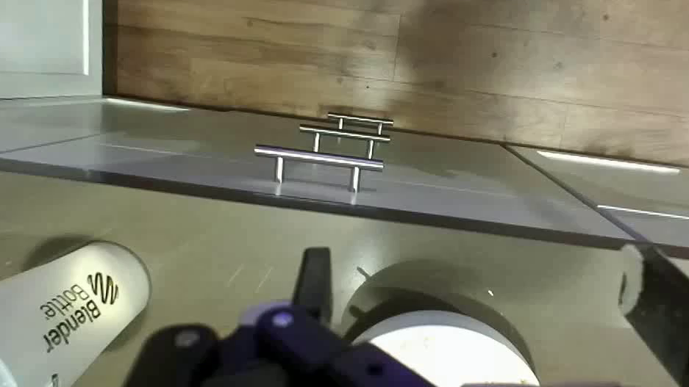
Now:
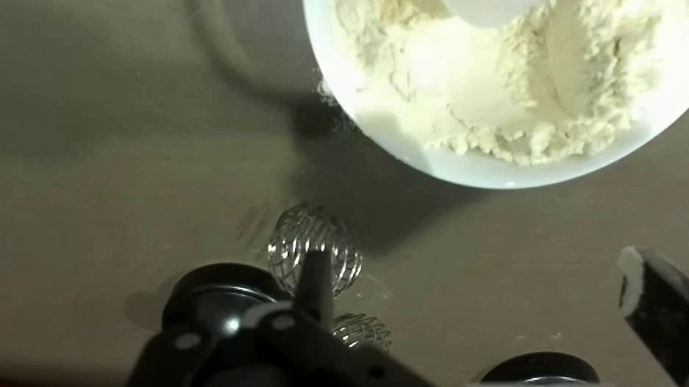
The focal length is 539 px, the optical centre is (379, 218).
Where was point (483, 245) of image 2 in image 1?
out of view
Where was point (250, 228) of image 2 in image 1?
out of view
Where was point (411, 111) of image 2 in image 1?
out of view
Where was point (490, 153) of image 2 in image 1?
out of view
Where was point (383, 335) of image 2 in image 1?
out of view
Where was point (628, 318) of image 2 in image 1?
on the gripper
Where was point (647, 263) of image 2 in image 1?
on the gripper
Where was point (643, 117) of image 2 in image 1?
out of view
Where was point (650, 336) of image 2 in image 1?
on the gripper
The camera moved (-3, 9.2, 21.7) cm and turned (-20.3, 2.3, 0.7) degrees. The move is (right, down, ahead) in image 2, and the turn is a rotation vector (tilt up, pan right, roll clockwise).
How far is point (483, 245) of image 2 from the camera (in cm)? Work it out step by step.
Match in image 1: out of view, so can't triangulate
Depth by eye ≈ 34.5 cm
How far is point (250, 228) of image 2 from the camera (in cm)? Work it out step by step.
Match in image 1: out of view, so can't triangulate
Depth by eye ≈ 33.7 cm
